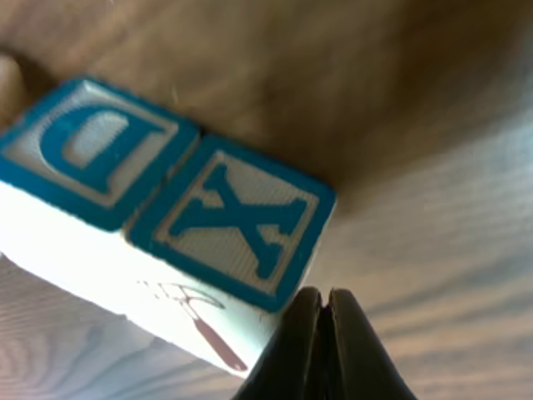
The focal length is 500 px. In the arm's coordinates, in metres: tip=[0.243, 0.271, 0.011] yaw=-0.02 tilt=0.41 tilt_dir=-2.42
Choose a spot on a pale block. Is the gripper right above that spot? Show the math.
Pale block: pixel (228, 228)
Where the gripper would land: (349, 236)
Offset right in the picture ≈ -0.017 m
Offset up in the picture ≈ 0.018 m
Picture right, in the arm's axes = (cos(yaw), sin(yaw)) = (cos(-0.02), sin(-0.02)) = (1.000, -0.020)
Picture up, in the arm's axes = (-sin(yaw), cos(yaw)) = (0.020, 1.000)
Move = offset right * picture right + offset up * picture up = -0.017 * (1.000, -0.020) + 0.018 * (0.020, 1.000) = (-0.017, 0.018) m
New position = tip + move = (0.243, 0.271) + (-0.017, 0.018) = (0.226, 0.289) m
Distance to move = sqrt((-0.017)^2 + 0.018^2) = 0.025 m
Lined up (within 0.02 m)? 0.025 >= 0.02, so no
